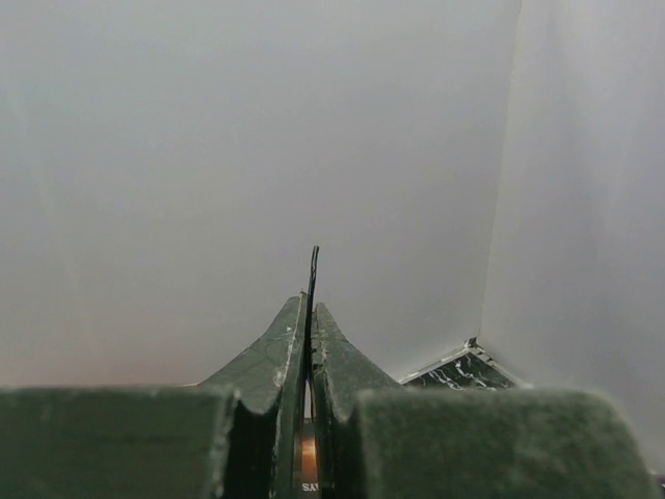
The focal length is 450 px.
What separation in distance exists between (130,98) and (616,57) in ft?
2.345

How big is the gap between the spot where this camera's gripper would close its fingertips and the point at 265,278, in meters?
0.618

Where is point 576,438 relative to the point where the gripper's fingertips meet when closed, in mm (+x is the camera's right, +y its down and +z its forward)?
(26, -6, -117)

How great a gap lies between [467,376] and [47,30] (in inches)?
38.00

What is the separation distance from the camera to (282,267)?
30.18 inches

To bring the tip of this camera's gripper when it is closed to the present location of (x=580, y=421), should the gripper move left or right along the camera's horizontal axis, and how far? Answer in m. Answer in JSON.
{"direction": "right", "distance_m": 0.027}

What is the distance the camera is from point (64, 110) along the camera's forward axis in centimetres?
52.8

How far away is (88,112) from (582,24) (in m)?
0.752

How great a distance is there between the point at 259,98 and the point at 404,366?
661 millimetres

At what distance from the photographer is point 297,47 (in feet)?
2.111

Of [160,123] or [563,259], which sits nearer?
[160,123]

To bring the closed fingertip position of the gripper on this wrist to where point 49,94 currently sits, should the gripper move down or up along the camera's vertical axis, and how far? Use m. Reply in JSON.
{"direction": "up", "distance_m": 0.203}

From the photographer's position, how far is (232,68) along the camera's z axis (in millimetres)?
609

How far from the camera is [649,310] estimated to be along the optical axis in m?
0.750

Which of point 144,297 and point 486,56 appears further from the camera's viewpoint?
point 486,56

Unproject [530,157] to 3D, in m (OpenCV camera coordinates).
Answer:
(0.380, -0.177, 0.878)

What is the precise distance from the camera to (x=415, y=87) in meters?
0.772

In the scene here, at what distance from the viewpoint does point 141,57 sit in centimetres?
54.9

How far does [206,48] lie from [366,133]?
0.949 feet

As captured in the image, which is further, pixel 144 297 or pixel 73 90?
pixel 144 297

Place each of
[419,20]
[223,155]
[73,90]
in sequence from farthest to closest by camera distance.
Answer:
[419,20] > [223,155] > [73,90]

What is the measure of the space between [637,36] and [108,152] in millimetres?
765

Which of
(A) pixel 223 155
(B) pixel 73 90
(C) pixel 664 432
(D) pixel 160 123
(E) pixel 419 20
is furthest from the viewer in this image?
(C) pixel 664 432

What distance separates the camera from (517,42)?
0.844 meters

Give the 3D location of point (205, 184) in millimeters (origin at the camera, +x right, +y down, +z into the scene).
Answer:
(-185, -94, 647)

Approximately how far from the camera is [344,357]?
0.310 feet

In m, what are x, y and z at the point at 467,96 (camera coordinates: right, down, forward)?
(0.246, -0.281, 0.835)
